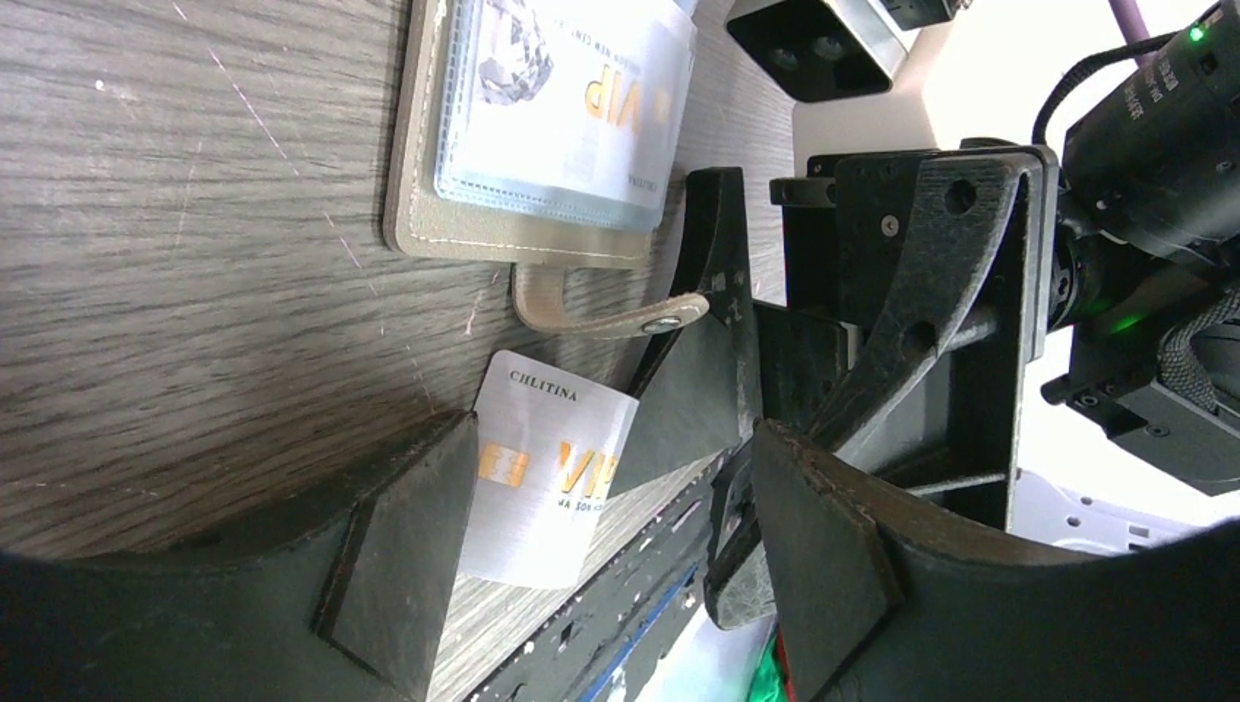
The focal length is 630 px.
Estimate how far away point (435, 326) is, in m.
0.13
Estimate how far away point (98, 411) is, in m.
0.08
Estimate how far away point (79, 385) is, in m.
0.08
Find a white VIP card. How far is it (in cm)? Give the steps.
Position in the image: (553, 417)
Endpoints: (496, 579), (567, 374)
Apparent size = √((567 − 496)² + (579 − 374)²) = 217 px
Real size ≈ 5.4 cm
Depth = focal length × real size ÷ apparent size = 630 × 5.4 ÷ 217 = 15.7 cm
